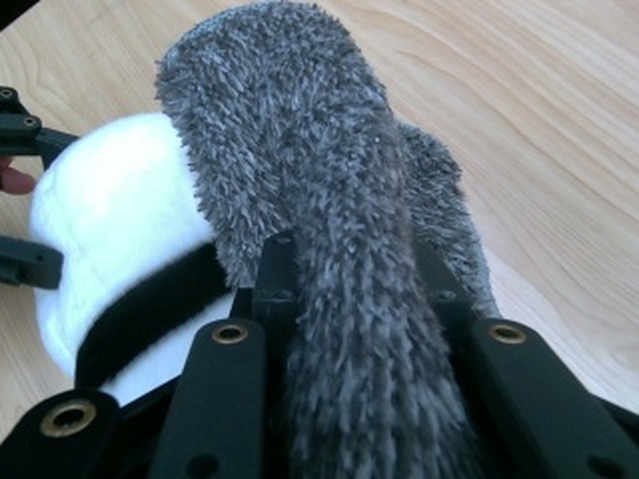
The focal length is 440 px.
Q1. What's the depth to the point at <416, 332>? (Unit: cm)
A1. 7.1 cm

Q2. From the camera, how far is the point at <114, 74>? (Unit: cm)
A2. 33.7 cm

Q3. What's farther from the viewpoint: the point at <418, 72> or the point at <434, 384>?
A3. the point at <418, 72>

Q4. What's the camera's distance to the point at <340, 420>? (Unit: cm)
A4. 6.4 cm

